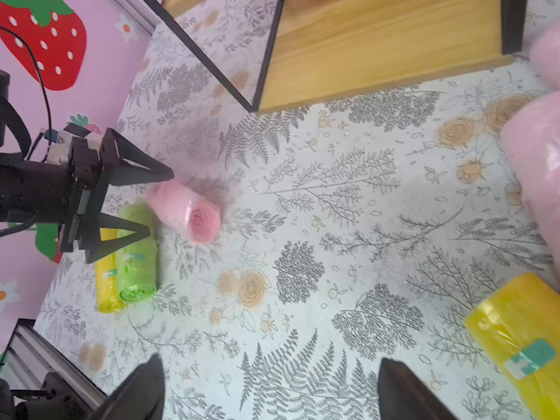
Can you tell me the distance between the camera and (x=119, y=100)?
0.764 metres

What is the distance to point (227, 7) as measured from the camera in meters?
0.599

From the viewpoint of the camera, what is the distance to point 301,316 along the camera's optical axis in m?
0.306

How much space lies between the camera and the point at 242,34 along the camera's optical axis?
21.09 inches

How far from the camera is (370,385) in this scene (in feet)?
0.839

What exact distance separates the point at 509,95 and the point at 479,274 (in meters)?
0.150

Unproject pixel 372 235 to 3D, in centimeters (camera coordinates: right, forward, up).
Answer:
(8.7, 29.6, -2.3)

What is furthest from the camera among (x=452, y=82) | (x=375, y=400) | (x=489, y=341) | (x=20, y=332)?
(x=20, y=332)

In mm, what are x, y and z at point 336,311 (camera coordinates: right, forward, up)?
(52, 290, -88)

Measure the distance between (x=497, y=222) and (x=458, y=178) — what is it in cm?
4.6

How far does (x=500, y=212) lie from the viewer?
24.9cm

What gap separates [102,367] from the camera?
43.8 centimetres

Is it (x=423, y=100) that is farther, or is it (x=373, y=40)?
(x=373, y=40)

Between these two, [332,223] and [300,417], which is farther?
[332,223]

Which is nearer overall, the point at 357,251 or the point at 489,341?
the point at 489,341

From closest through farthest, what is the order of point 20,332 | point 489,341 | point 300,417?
point 489,341
point 300,417
point 20,332

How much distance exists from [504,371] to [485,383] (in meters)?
0.035

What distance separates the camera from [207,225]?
15.20 inches

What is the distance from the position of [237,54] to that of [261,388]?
473 millimetres

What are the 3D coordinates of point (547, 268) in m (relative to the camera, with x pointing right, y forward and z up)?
(0.188, 0.224, -0.038)

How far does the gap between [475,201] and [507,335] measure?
0.354ft

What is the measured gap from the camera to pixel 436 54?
314mm

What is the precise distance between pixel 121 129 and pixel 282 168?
1.554 ft
